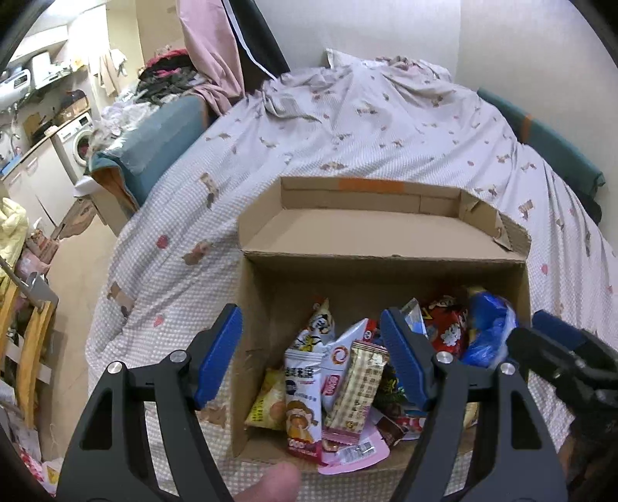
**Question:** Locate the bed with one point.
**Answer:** column 386, row 128

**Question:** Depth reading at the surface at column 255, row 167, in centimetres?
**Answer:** 51.9

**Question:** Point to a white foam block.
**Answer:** White foam block not visible.

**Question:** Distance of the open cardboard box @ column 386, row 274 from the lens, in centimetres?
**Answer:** 22.4

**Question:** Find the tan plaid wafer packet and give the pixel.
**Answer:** column 357, row 390

